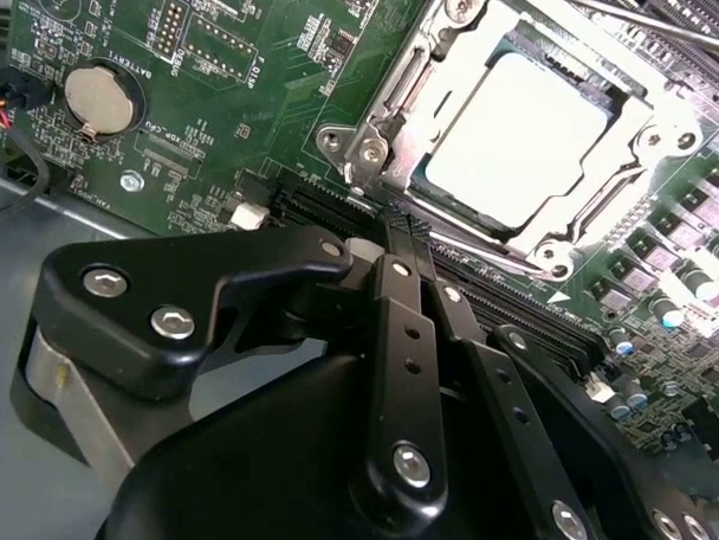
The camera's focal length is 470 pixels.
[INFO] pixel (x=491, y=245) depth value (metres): 0.16
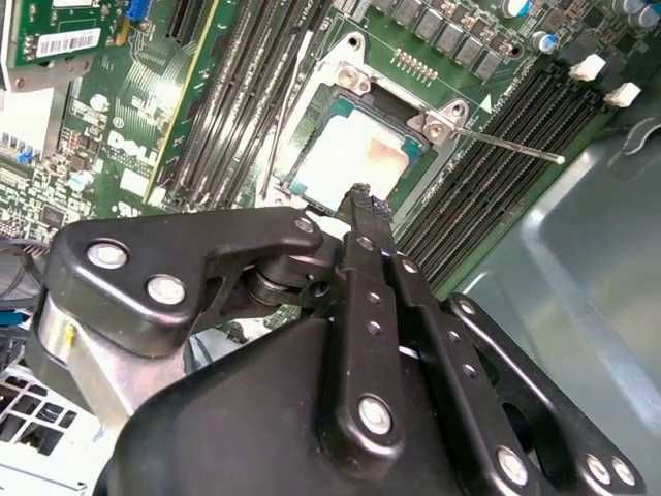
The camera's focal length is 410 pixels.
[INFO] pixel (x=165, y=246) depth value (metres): 0.08
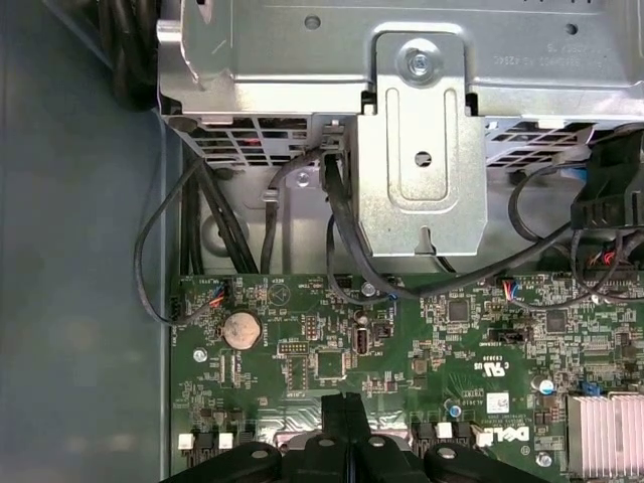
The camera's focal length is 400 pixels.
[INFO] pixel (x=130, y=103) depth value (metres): 0.17
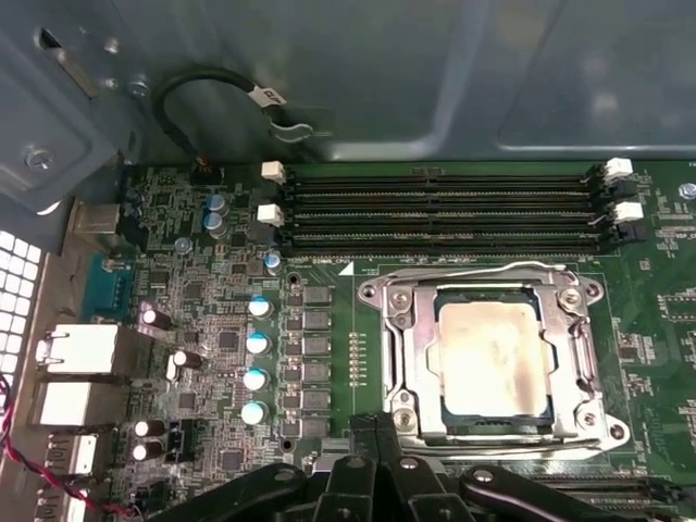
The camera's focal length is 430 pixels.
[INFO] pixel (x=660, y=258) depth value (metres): 0.18
